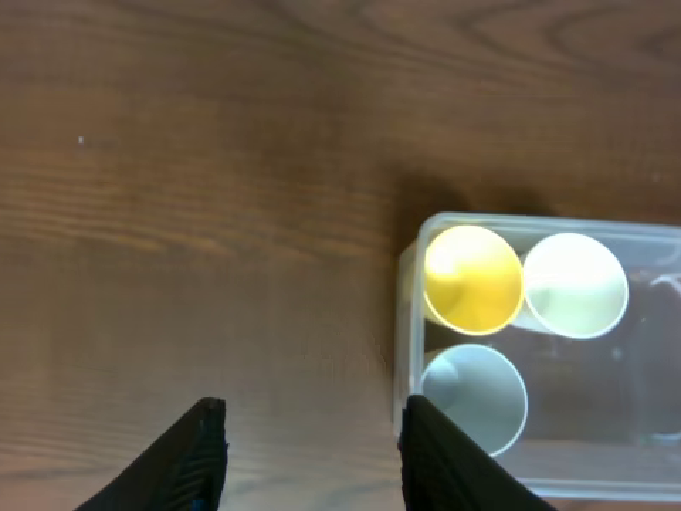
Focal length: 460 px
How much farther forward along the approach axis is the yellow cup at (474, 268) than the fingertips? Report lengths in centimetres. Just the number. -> 25.3
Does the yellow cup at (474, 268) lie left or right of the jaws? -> right
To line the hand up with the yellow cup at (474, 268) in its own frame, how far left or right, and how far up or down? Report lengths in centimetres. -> 13.1 right / 9.1 down
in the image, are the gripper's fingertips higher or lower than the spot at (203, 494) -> higher
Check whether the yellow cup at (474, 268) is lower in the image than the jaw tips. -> no
